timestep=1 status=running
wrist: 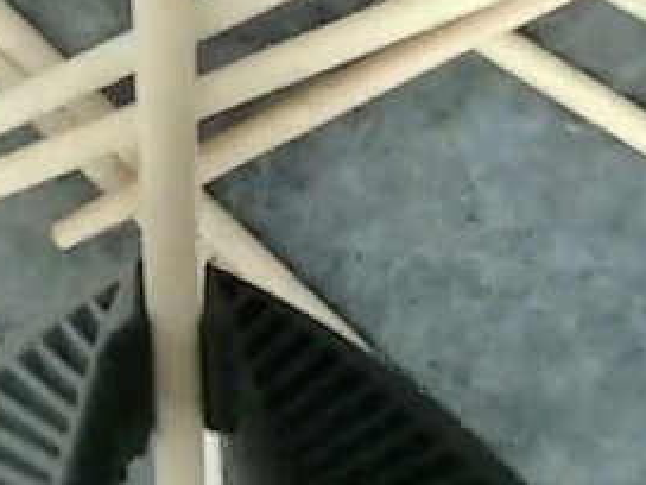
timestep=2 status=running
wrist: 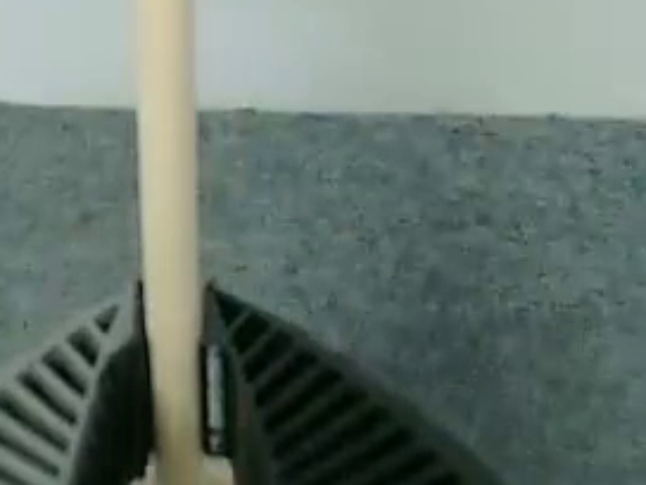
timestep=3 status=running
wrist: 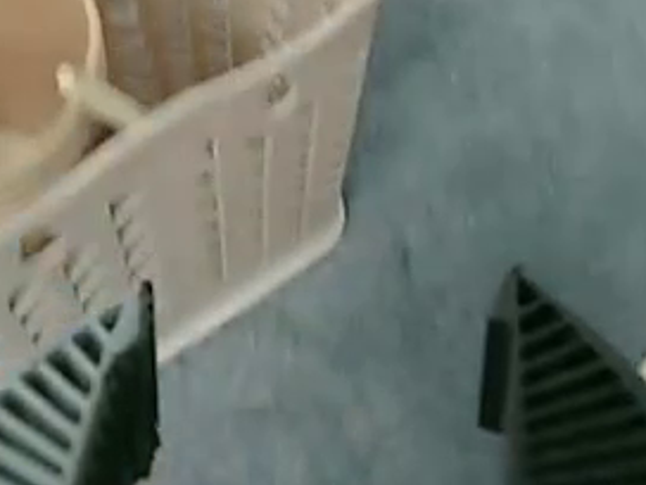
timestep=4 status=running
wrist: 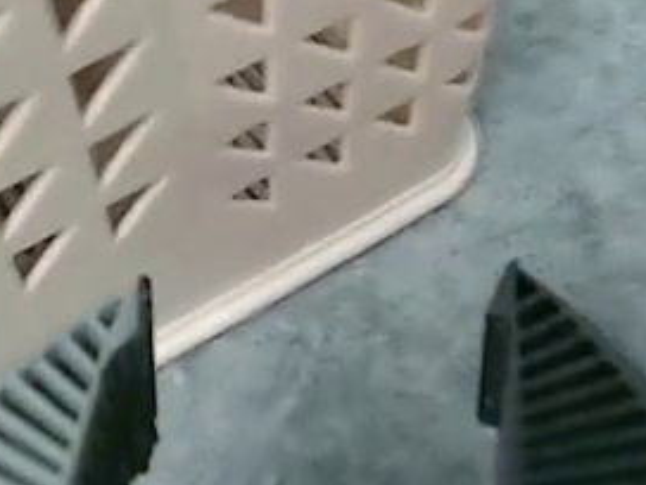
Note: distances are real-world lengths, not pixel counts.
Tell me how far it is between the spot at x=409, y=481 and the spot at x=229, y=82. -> About 7.5 cm.
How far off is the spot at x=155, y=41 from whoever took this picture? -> About 13.1 cm.
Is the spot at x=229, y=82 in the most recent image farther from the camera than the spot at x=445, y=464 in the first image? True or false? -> True.
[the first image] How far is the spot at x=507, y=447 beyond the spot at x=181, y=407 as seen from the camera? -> About 5.6 cm.
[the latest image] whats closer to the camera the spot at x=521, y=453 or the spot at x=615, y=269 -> The spot at x=521, y=453.
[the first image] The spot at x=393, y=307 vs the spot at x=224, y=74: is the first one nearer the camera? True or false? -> False.
